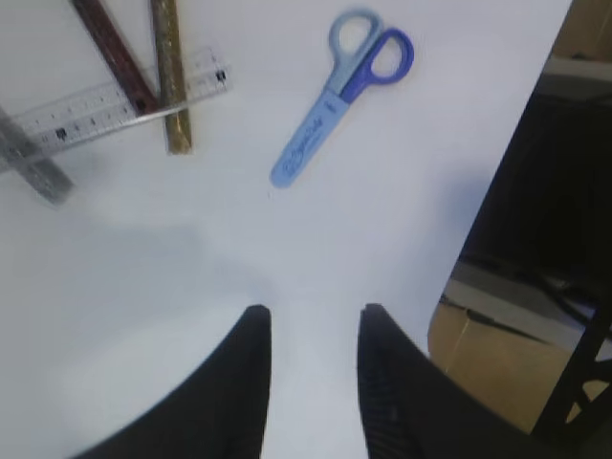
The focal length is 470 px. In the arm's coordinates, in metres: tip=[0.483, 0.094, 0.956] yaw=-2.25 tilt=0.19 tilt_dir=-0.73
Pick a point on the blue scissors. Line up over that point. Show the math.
Blue scissors: pixel (354, 74)
Spot straight below the gripper: (309, 216)
Error right in the image: about 0.027 m
Error up in the image: about 0.090 m
Image right, in the arm's axes = (cos(yaw), sin(yaw)) = (cos(-2.25), sin(-2.25)) = (-0.628, -0.778)
Image up, in the arm's axes = (-sin(yaw), cos(yaw)) = (0.778, -0.628)
Move = error right * image right + error up * image up = 0.027 * (-0.628, -0.778) + 0.090 * (0.778, -0.628) = (0.053, -0.078) m
New position = tip + move = (0.483, 0.094) + (0.053, -0.078) = (0.536, 0.016) m
Distance to move = sqrt(0.053^2 + (-0.078)^2) = 0.094 m
Lined up before the move (within 0.02 m)? 0.094 >= 0.02, so no
